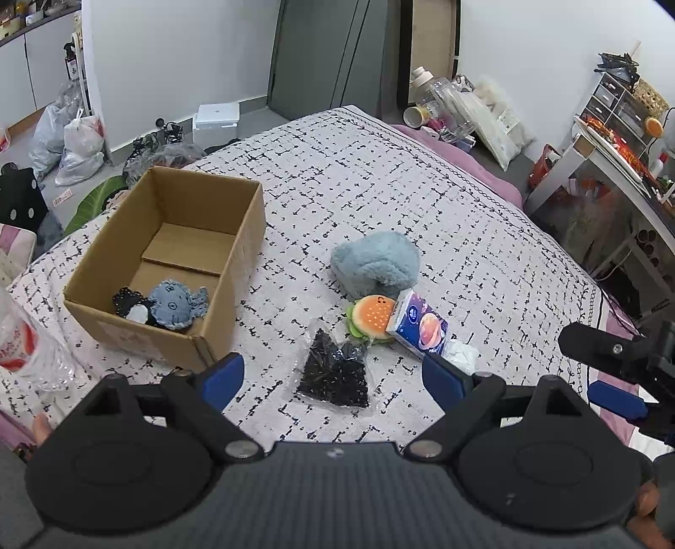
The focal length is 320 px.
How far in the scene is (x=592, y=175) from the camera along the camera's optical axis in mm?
657

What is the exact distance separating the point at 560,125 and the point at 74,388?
1.261 meters

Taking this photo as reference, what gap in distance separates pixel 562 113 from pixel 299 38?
3.865 ft

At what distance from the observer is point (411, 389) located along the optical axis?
0.307m

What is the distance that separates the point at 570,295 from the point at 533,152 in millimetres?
640

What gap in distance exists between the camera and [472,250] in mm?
452

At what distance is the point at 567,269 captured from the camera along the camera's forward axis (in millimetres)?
485

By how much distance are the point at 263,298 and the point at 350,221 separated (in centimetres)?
17.6

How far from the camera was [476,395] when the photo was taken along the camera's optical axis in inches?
3.19

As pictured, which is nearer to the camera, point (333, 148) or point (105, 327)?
point (105, 327)

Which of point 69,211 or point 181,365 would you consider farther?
point 69,211

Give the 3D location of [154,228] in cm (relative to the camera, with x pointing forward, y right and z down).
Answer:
(35.8, -23.5, -7.0)

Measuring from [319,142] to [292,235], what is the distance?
0.786ft

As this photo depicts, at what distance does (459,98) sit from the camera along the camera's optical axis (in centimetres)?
71.9

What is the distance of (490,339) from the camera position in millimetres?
358

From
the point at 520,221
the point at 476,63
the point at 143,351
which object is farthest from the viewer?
the point at 476,63

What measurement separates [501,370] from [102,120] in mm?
1494

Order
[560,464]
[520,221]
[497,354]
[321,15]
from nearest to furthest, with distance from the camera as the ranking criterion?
1. [560,464]
2. [497,354]
3. [520,221]
4. [321,15]

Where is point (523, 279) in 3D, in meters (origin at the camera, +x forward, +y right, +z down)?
(0.441, 0.305, -0.004)

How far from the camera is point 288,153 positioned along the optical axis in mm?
512

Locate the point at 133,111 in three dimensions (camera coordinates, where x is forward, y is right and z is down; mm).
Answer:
(972, -845, -715)

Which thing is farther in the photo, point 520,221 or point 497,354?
point 520,221

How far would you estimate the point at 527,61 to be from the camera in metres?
0.660
